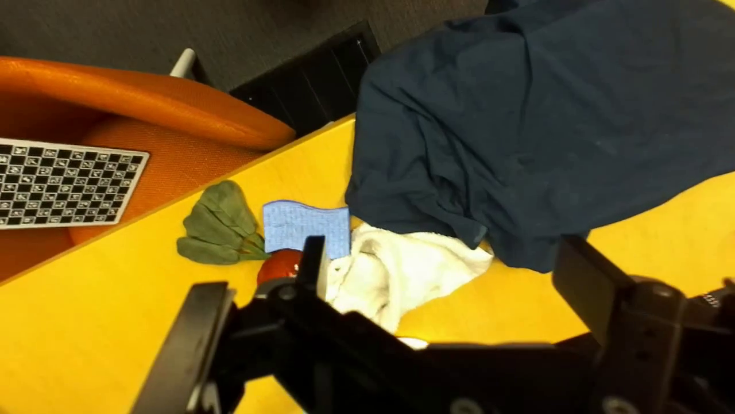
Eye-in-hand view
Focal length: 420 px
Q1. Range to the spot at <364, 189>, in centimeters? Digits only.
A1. 51.1

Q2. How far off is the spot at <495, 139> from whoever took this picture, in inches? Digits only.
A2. 19.6

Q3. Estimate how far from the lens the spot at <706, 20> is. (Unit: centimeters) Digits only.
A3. 44.4

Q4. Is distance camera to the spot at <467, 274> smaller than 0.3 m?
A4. Nope.

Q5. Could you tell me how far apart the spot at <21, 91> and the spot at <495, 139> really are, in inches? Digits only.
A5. 25.3

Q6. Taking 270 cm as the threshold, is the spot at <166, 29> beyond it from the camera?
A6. Nope.

